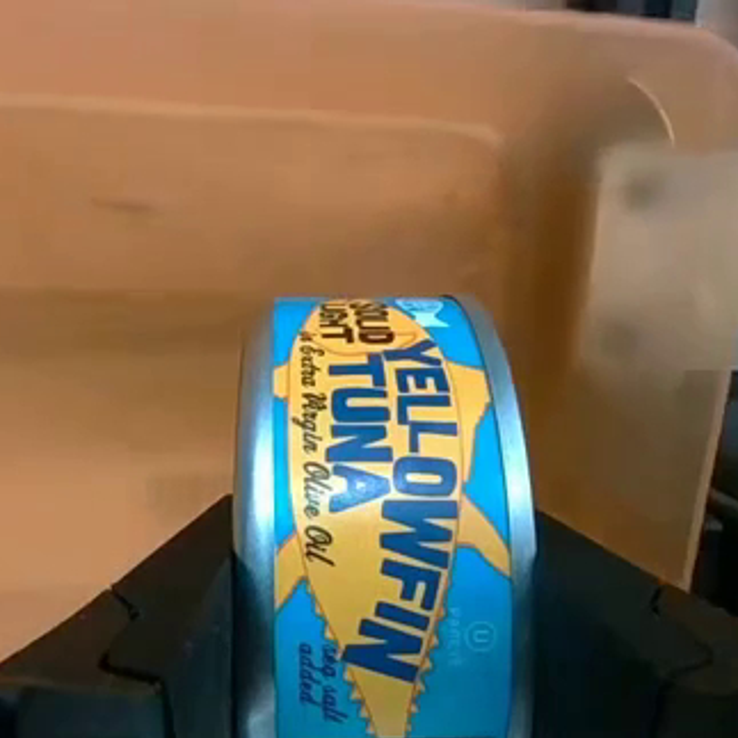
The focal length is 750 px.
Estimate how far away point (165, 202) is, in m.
0.165
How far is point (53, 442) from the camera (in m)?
0.174
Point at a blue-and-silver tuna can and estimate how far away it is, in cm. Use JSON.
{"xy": [384, 503], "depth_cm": 8.3}
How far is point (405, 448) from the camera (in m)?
0.085
